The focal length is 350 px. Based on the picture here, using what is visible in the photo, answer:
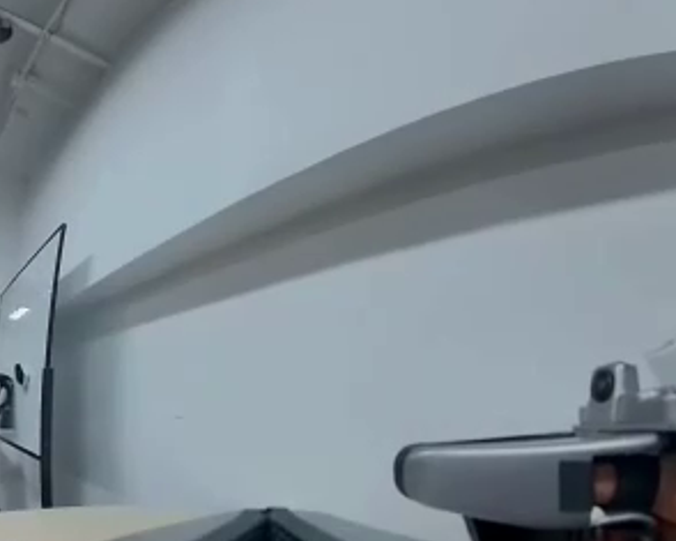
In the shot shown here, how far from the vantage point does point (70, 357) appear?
4.515 feet

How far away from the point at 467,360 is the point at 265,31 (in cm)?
106.3

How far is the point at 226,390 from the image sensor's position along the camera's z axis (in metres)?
0.852

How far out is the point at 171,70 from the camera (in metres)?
1.260

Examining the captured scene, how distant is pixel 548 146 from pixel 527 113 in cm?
9.2

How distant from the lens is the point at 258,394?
2.633 ft

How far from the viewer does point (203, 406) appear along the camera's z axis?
2.865ft

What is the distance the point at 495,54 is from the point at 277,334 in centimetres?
74.7

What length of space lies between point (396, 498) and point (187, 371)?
69.3 cm

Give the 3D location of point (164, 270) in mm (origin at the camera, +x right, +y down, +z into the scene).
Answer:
(-582, -16, 1087)

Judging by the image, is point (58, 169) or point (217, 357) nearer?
point (217, 357)

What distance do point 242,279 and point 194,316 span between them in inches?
8.55

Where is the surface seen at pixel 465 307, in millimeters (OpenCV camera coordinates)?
(243, 64, 663)

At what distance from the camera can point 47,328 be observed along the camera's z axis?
94.2 centimetres

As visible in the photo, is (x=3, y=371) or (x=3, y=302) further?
(x=3, y=302)

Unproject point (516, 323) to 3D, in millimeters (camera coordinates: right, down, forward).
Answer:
(323, 85, 613)

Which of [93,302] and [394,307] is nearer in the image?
[394,307]

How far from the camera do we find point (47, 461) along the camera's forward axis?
751 mm

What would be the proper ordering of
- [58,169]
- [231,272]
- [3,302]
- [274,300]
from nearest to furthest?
[274,300] < [231,272] < [3,302] < [58,169]

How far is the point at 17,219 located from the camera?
2245 millimetres

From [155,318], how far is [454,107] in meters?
1.063

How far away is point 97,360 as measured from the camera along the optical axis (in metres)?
1.230

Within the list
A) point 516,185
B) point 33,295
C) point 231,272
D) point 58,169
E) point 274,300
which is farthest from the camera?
point 58,169
